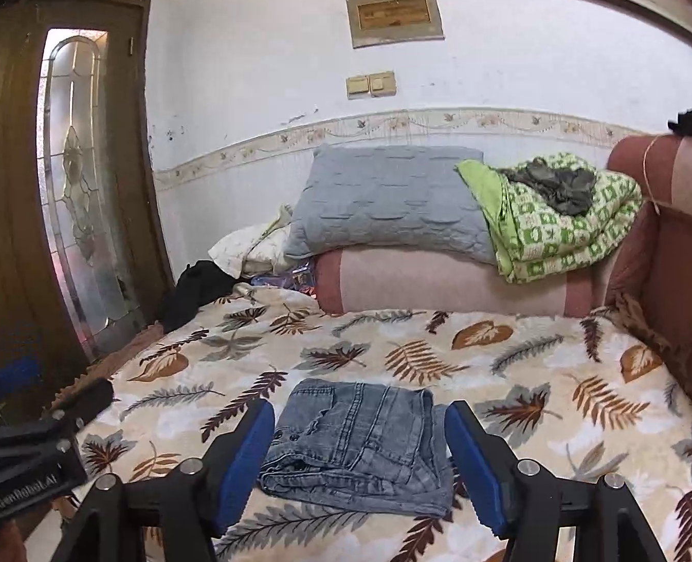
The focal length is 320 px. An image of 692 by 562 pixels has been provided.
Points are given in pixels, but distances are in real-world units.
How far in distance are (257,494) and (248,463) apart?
331 millimetres

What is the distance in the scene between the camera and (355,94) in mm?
990

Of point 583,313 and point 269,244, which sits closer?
point 583,313

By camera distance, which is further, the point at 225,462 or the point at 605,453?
the point at 605,453

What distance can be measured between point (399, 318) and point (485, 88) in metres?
0.83

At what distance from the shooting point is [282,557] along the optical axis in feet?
0.80

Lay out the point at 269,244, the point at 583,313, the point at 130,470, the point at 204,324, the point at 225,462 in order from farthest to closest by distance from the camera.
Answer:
the point at 269,244, the point at 204,324, the point at 583,313, the point at 130,470, the point at 225,462

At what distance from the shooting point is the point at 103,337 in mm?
1012

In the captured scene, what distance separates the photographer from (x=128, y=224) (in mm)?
1155

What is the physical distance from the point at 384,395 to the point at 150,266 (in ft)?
4.32

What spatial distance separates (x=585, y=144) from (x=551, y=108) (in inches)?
6.70

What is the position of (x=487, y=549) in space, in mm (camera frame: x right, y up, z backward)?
(152, -282, -219)

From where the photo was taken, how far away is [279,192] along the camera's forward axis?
3.912 feet

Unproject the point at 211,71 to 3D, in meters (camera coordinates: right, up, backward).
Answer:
(-0.600, 0.963, -1.094)

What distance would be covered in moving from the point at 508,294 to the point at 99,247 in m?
1.47

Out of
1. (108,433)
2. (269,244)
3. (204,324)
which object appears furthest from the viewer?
(269,244)

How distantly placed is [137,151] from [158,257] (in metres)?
0.54

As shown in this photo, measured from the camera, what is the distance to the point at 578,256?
623 millimetres

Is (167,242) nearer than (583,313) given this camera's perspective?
No

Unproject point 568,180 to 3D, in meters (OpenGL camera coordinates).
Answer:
(0.568, 0.282, -0.643)

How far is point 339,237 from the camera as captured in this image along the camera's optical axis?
87.7cm

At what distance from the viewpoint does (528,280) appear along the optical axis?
672 mm

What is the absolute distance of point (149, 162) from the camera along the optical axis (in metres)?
1.22
